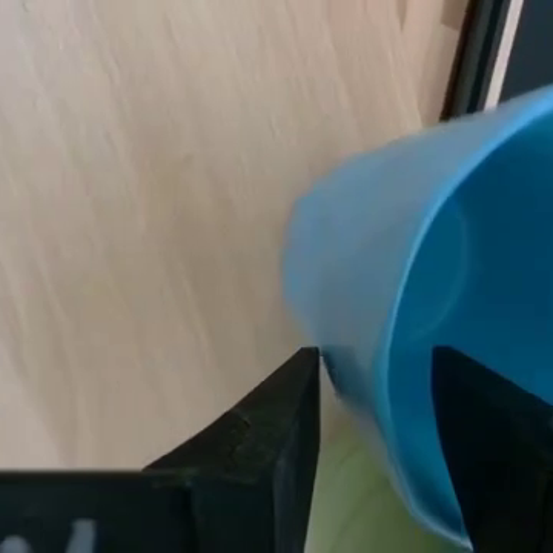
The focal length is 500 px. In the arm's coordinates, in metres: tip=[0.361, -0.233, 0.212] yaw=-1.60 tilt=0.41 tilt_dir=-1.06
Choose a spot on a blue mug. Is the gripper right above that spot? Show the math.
Blue mug: pixel (541, 238)
Going straight down, the gripper lands at: (291, 302)
Gap right in the image ≈ 0.058 m
Gap up in the image ≈ 0.026 m
Image right, in the arm's axes = (cos(yaw), sin(yaw)) = (cos(-1.60), sin(-1.60)) = (-0.029, -1.000)
Image up, in the arm's axes = (-sin(yaw), cos(yaw)) = (1.000, -0.029)
Move = gap right × image right + gap up × image up = 0.058 × (-0.029, -1.000) + 0.026 × (1.000, -0.029) = (0.024, -0.059) m
Goal = tip + move = (0.361, -0.233) + (0.024, -0.059) = (0.385, -0.292) m
Distance to move = √(0.024² + (-0.059)²) = 0.064 m
Lined up (within 0.02 m)? 0.064 ≥ 0.02, so no
